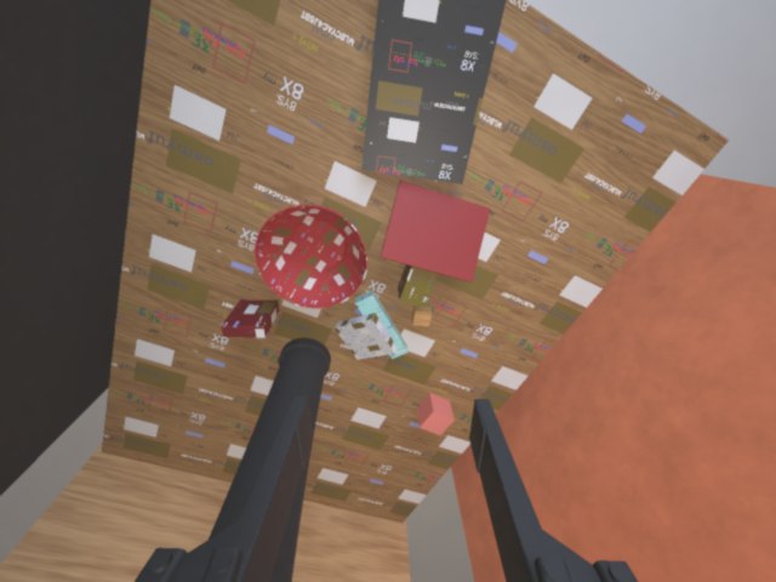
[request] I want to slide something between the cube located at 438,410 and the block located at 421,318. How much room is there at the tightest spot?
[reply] Approx. 175 mm.
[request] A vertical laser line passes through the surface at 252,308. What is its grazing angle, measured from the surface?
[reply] Approx. 0°.
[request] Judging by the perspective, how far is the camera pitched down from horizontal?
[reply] Approx. 62°.
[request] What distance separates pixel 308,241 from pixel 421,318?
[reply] Approx. 213 mm.
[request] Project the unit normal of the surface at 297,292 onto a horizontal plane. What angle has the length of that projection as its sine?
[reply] Approx. 65°.
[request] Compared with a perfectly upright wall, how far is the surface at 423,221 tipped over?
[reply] Approx. 62°.
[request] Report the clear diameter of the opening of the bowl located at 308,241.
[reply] Approx. 147 mm.
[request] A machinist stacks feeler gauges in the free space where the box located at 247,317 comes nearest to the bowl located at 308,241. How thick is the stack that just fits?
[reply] Approx. 48 mm.
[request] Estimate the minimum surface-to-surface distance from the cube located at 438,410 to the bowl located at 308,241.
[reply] Approx. 286 mm.
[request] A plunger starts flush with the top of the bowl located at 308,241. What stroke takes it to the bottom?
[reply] Approx. 60 mm.
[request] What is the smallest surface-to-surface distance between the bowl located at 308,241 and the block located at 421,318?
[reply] Approx. 110 mm.
